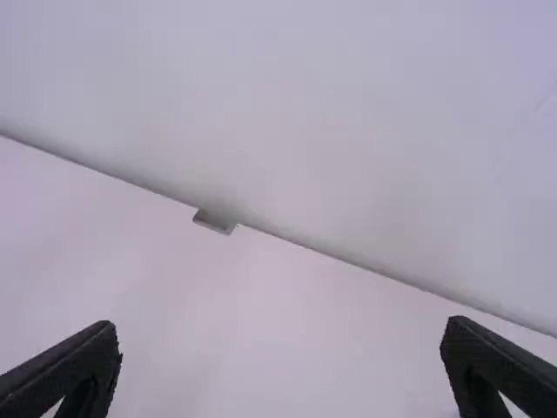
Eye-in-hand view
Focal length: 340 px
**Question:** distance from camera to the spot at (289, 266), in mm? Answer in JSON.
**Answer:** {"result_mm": 505}

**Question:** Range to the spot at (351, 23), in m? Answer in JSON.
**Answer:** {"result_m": 0.349}

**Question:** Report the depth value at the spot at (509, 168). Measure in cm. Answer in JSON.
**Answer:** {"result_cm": 38.7}

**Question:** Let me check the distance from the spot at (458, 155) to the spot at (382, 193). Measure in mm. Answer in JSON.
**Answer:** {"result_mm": 103}

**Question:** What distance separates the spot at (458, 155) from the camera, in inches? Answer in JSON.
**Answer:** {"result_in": 15.6}

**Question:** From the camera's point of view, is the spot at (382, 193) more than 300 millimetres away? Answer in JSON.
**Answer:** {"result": true}

